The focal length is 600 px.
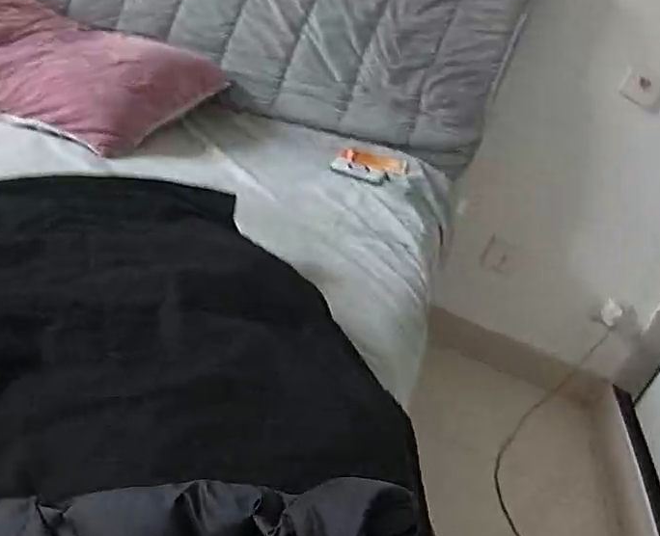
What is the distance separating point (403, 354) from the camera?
631mm

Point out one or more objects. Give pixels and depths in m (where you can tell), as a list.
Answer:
- cable [498,476]
- folded black garment [96,352]: 0.321 m

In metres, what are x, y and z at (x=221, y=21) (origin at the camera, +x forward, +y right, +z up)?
(1.210, -0.234, 0.548)

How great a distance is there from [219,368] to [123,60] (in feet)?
2.799

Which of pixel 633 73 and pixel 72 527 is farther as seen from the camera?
pixel 633 73

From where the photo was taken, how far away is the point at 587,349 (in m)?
1.485

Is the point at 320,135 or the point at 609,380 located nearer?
the point at 320,135

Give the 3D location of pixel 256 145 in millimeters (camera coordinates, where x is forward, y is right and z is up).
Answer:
(1102, -137, 235)

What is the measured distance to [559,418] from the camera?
139.7 centimetres

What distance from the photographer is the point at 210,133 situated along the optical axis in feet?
3.577

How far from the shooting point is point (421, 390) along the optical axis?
1313mm

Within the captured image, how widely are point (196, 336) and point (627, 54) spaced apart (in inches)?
51.47

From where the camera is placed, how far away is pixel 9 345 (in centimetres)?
30.1

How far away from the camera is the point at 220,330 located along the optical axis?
1.201ft

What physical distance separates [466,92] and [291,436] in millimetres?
1038

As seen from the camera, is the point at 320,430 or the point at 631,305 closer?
the point at 320,430

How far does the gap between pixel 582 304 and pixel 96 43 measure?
1.276m

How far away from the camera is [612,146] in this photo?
1315 millimetres
